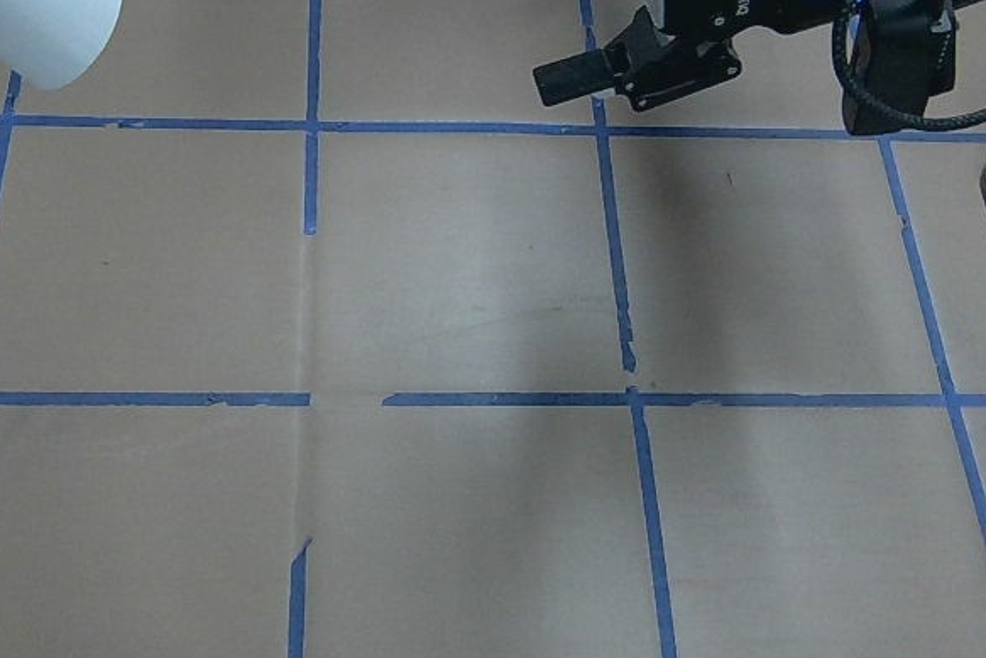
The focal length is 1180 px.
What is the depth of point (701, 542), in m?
0.813
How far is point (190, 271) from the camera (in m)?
0.899
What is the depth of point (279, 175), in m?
0.943
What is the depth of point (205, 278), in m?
0.898
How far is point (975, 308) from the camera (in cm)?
91.1
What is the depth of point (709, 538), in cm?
81.5
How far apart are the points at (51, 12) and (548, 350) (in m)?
0.460
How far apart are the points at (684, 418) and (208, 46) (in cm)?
49.2
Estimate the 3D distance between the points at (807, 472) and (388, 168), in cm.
39.0
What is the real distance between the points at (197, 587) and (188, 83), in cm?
41.5
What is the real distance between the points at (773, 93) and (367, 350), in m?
0.422
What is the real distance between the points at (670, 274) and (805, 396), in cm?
13.3
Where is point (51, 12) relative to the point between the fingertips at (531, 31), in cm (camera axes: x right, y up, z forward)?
-23.0, 0.9, 0.0
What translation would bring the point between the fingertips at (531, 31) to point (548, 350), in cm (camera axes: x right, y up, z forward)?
4.7, -18.7, 31.2
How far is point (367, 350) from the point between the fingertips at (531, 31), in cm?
36.9
